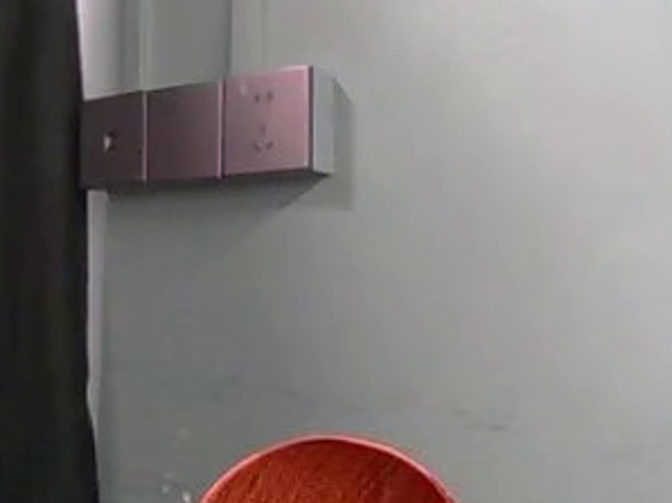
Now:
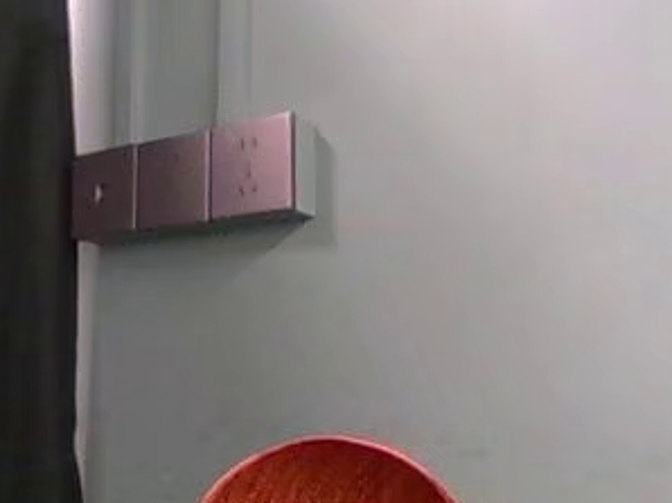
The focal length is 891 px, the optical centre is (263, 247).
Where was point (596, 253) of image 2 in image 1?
[627, 230]
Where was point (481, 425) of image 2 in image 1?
[499, 399]
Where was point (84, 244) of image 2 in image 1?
[94, 193]
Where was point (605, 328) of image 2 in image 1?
[632, 308]
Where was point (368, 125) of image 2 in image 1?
[390, 80]
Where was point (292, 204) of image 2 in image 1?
[308, 163]
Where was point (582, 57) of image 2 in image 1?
[623, 17]
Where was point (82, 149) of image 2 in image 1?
[90, 94]
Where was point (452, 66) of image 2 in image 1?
[481, 21]
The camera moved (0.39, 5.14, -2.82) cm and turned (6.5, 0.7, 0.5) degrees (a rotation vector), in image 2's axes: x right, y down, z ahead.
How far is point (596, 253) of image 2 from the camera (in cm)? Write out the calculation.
Same point in image 1: (627, 230)
Lens distortion: small
Corrected for the turn = (627, 230) rotated by (-6.5, -0.7, -0.5) degrees = (616, 328)
Parallax in y = 328 − 253 = 75 px
Pixels from centre = 328 − 247 = 81 px
Depth = (focal length × move down − pixels from centre × move ahead) ÷ parallax = (891 × 5.14 − 81 × (-2.82)) ÷ 75 = (4579.74 − (-228.42)) ÷ 75 = 4808.16 ÷ 75 = 64.1 cm
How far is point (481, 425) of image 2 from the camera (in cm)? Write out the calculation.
Same point in image 1: (499, 399)
Lens distortion: small
Corrected for the turn = (499, 399) rotated by (-6.5, -0.7, -0.5) degrees = (495, 503)
Parallax in y = 503 − 425 = 78 px
Pixels from centre = 503 − 247 = 256 px
Depth = (focal length × move down − pixels from centre × move ahead) ÷ parallax = (891 × 5.14 − 256 × (-2.82)) ÷ 78 = (4579.74 − (-721.92)) ÷ 78 = 5301.66 ÷ 78 = 68.0 cm
